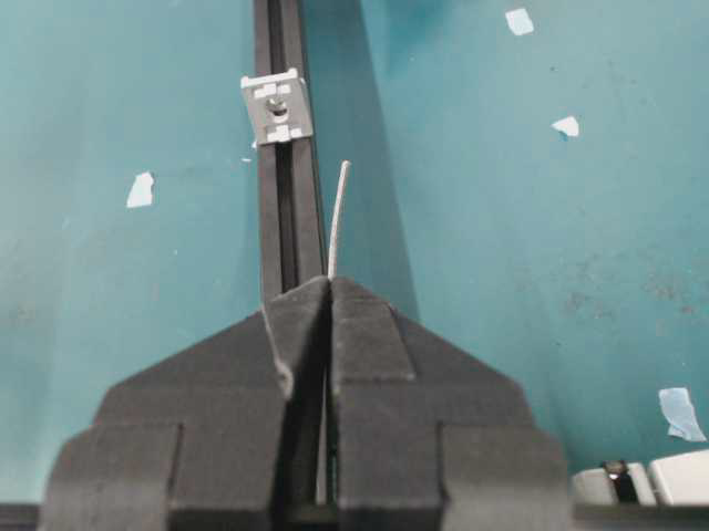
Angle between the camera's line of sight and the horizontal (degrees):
53
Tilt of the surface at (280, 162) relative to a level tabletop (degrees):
46
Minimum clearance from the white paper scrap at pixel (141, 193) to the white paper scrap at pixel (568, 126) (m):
0.168
